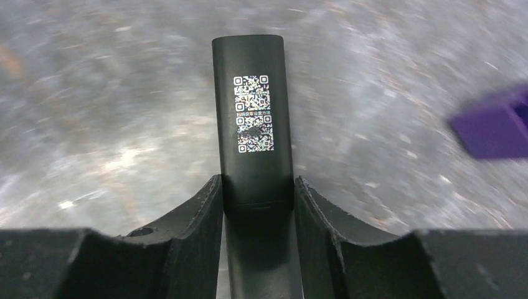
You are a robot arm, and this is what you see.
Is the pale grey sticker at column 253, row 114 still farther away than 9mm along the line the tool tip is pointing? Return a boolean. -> true
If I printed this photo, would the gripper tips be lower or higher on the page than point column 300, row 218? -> higher
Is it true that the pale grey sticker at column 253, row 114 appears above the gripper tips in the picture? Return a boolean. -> true
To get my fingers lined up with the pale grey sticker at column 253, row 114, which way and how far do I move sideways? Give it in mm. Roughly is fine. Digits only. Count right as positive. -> -3
